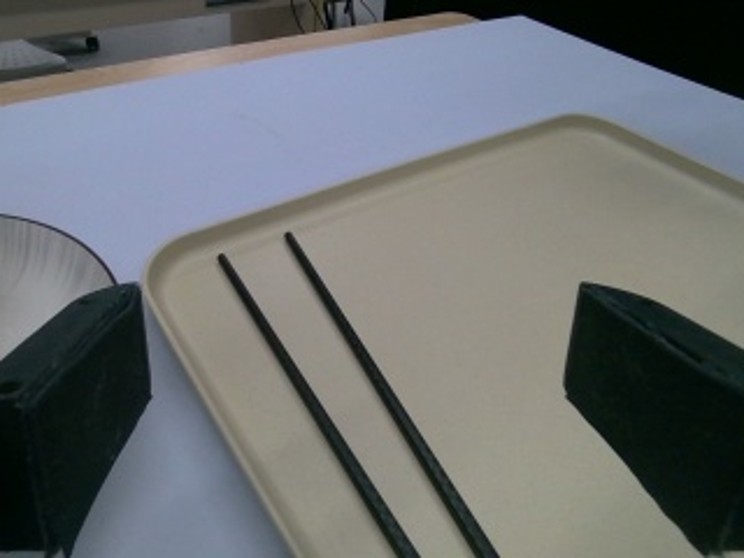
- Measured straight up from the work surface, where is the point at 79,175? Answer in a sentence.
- It's 0.0 centimeters up.
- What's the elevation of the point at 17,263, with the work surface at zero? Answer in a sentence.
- Its height is 1.6 centimeters.
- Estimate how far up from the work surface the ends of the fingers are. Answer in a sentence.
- The tips are 9.5 centimeters up.
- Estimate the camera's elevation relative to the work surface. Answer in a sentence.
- The camera is at 17.7 centimeters.
